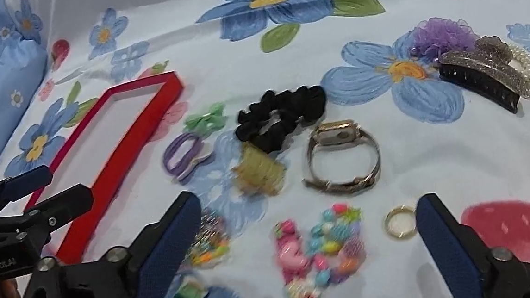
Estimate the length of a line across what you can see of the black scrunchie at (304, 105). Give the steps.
True span ≈ 8.4 cm
Edge pixels: (245, 141), (316, 85)
Span in the image = √((316 - 245)² + (141 - 85)²) = 90 px
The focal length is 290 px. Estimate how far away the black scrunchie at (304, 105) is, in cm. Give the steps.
Depth = focal length · true span / span in the image = 290 · 8.4 / 90 = 27.1 cm
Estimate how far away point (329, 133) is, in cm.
23.4
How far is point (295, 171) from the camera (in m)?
0.231
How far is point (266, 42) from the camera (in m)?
0.386
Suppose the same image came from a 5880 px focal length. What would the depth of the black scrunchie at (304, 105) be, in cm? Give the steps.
Depth = focal length · true span / span in the image = 5880 · 8.4 / 90 = 548.8 cm
